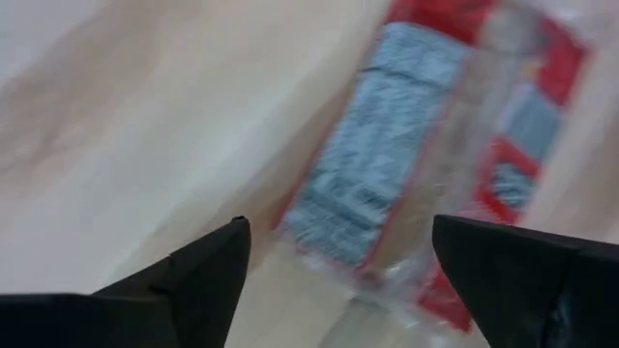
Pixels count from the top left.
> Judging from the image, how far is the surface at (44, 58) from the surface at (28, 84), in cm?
1.6 centimetres.
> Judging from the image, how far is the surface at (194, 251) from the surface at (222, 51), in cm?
13.6 centimetres.
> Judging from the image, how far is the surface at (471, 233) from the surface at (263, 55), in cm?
14.8 centimetres.
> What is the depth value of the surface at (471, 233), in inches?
3.3 inches.
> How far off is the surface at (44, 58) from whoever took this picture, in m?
0.167 metres.
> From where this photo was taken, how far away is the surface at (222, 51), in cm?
17.9 centimetres.
